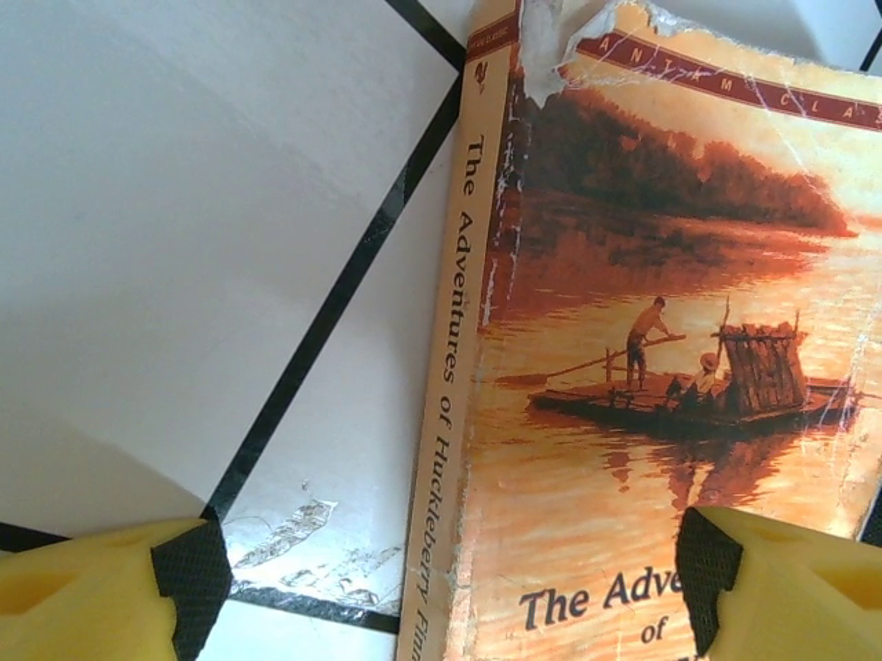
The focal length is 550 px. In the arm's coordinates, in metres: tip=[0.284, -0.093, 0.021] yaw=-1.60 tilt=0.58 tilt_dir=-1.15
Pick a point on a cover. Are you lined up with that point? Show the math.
Cover: at (663, 276)
Going straight down, the gripper lands at: (446, 532)
Offset right in the picture ≈ 0.040 m
Offset up in the picture ≈ 0.042 m
Picture right, in the arm's axes = (cos(yaw), sin(yaw)) = (cos(-1.60), sin(-1.60)) = (-0.029, -1.000)
Picture up, in the arm's axes = (-sin(yaw), cos(yaw)) = (1.000, -0.029)
Move = offset right × picture right + offset up × picture up = 0.040 × (-0.029, -1.000) + 0.042 × (1.000, -0.029) = (0.041, -0.041) m
Target = tip + move = (0.284, -0.093) + (0.041, -0.041) = (0.325, -0.134) m
Length of the move = √(0.041² + (-0.041)²) = 0.058 m
Lined up (within 0.02 m)? 0.058 ≥ 0.02, so no
